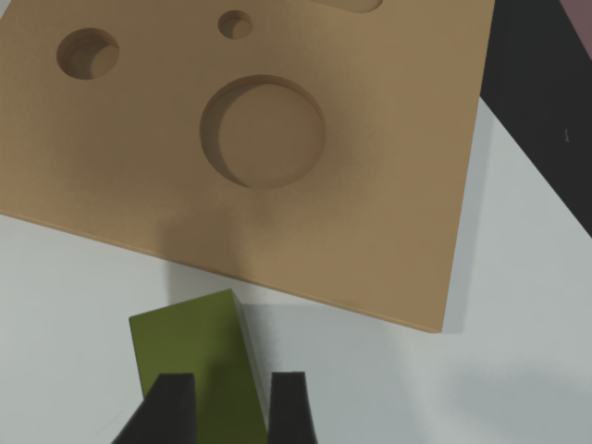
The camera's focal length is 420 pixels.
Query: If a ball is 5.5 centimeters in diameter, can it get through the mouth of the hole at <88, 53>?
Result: no
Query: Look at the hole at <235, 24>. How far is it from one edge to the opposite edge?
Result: 1.6 centimeters
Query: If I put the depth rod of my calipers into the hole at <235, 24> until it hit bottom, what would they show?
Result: 0.6 centimeters
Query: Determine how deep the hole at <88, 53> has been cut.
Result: 1.0 centimeters
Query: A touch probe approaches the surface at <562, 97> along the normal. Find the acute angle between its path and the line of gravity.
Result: 0°
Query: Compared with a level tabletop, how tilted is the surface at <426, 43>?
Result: 0°
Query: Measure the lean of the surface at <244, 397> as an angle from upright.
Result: 90°
